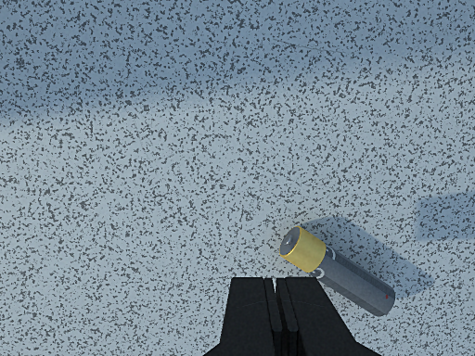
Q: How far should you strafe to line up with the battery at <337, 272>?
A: right: 2.8 centimeters
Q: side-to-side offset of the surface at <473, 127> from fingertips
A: right: 8.4 centimeters
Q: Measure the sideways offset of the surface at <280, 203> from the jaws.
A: right: 0.7 centimeters
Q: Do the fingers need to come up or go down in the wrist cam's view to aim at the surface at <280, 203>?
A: up
